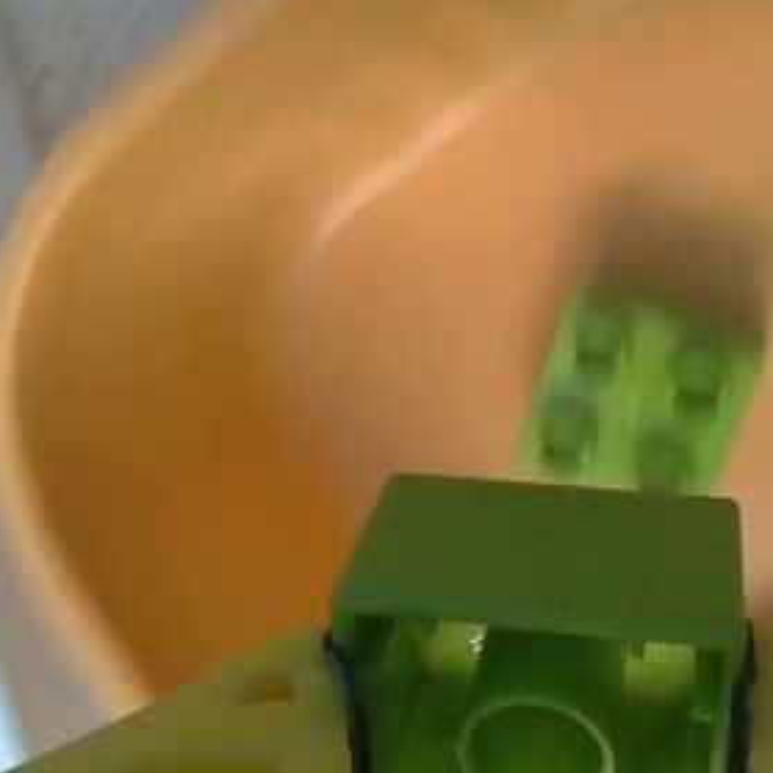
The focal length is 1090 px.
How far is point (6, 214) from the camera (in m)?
0.185
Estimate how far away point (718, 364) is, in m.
0.167
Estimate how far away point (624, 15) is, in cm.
17.8
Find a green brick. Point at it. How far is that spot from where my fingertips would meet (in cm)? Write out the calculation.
Where the fingertips would meet: at (552, 699), depth ≈ 9.3 cm
Green brick: at (541, 633), depth ≈ 8.5 cm
Ahead = object depth - fingertip depth = 8.5 - 9.3 = -0.8 cm
Right of the fingertips ≈ -0.1 cm
Down from the fingertips ≈ -0.8 cm
Straight-line distance = √(ahead² + right² + down²) = √((-0.8)² + (-0.1)² + (-0.8)²) = 1.1 cm
